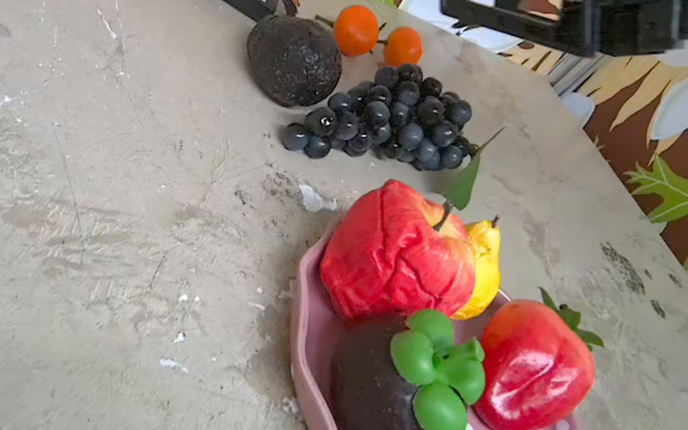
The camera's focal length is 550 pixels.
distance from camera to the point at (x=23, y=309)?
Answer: 210 millimeters
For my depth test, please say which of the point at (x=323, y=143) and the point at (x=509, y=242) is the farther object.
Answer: the point at (x=509, y=242)
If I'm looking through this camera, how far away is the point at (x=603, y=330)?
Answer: 505 millimeters
